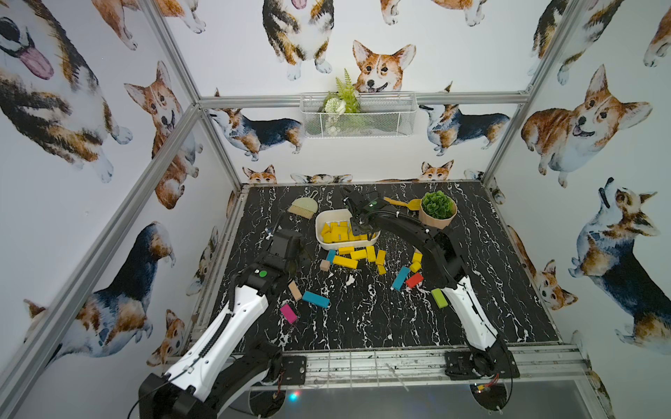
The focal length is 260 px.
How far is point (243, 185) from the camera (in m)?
1.273
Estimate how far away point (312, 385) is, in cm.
73.5
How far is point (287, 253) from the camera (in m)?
0.599
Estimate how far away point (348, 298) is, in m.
0.892
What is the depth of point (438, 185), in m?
1.241
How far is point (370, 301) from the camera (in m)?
0.882
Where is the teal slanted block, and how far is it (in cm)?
(400, 277), 92.9 cm
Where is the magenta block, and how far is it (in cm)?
(286, 310), 86.1 cm
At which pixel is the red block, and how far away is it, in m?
(413, 281), 0.927 m
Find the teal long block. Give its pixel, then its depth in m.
(318, 300), 0.880 m
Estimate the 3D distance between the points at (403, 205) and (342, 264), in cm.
38.6
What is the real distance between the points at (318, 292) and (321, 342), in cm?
15.7
